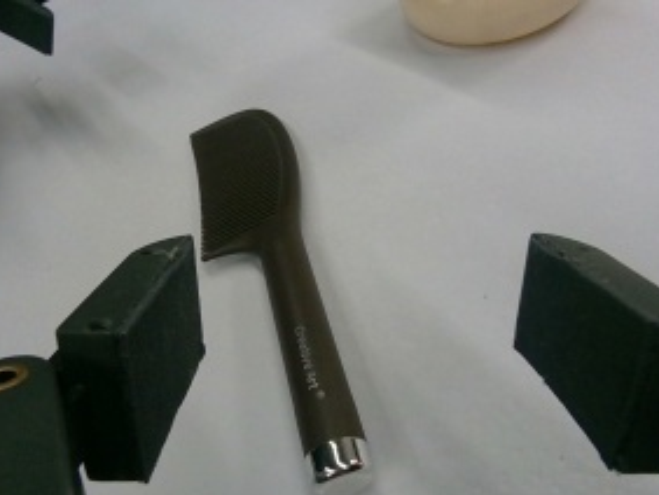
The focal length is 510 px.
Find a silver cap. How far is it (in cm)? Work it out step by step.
Pixel: (340, 463)
Endpoints: (312, 474), (367, 462)
Span in pixels = sqrt((367 - 312)^2 + (474 - 462)^2) = 56 px
Actual span: about 1.5 cm
Distance from the camera = focal length * actual span / span in pixels = 510 * 1.5 / 56 = 13.7 cm
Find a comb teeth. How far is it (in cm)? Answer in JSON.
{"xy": [239, 169], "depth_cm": 25.0}
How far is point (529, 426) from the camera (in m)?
0.150
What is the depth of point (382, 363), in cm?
17.6
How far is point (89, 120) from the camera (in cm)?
33.2
